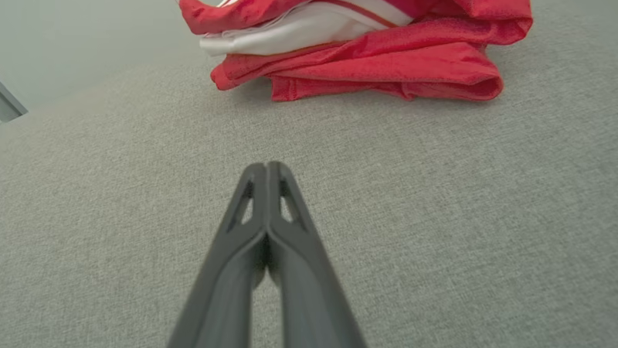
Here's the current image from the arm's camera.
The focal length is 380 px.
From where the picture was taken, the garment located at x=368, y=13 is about twenty-three centimetres away.
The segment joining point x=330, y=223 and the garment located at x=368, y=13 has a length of thirteen centimetres.
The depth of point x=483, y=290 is seventeen centimetres.
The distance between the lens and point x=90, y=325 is twenty centimetres.
